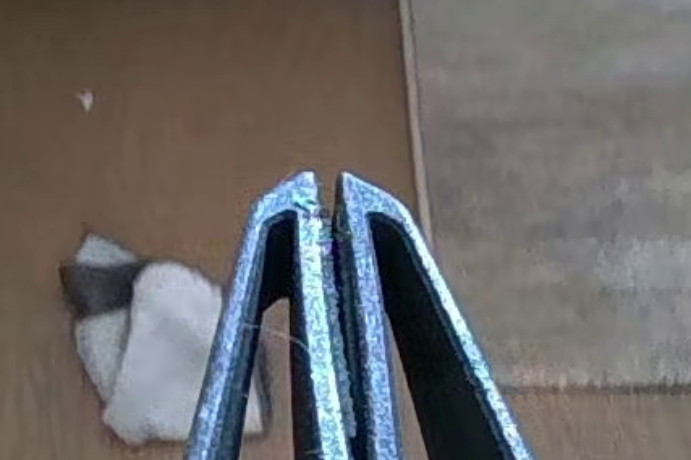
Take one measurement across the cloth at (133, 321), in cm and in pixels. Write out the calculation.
Actual size ≈ 12.4 cm
Opposite edges: (104, 421), (151, 260)
Size in the image = √((151 - 104)² + (421 - 260)²) = 168 px
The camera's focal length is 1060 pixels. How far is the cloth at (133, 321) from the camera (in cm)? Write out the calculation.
Depth = focal length · actual size / size in the image = 1060 · 12.4 / 168 = 78.2 cm
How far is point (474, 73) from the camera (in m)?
0.918
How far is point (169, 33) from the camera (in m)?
0.954
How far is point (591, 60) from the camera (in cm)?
92.4
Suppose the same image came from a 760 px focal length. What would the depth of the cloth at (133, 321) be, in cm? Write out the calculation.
Depth = focal length · actual size / size in the image = 760 · 12.4 / 168 = 56.1 cm
